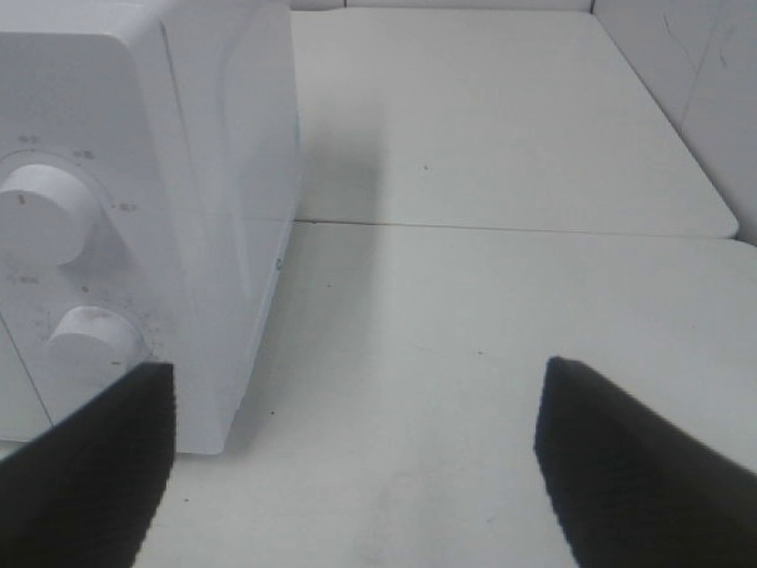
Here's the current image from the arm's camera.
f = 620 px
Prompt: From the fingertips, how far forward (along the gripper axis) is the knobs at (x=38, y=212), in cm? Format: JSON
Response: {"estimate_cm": 12.3}

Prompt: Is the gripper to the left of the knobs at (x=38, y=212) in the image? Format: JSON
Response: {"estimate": false}

